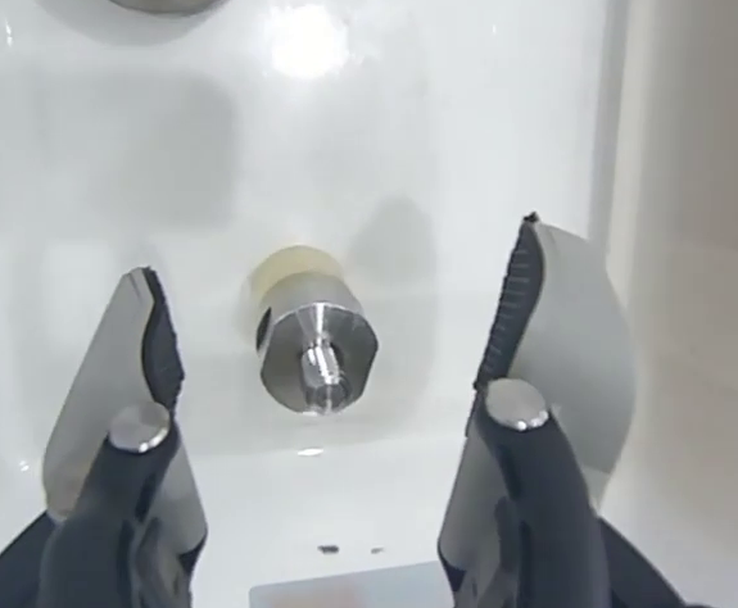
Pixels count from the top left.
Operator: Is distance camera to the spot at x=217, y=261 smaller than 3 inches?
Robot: no
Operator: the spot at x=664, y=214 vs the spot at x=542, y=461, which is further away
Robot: spot at x=664, y=214
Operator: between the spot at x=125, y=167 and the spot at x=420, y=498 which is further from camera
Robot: spot at x=420, y=498
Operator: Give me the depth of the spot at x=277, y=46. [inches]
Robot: 5.7
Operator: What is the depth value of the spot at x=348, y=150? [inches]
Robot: 6.2
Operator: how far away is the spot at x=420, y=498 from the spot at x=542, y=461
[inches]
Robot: 4.6
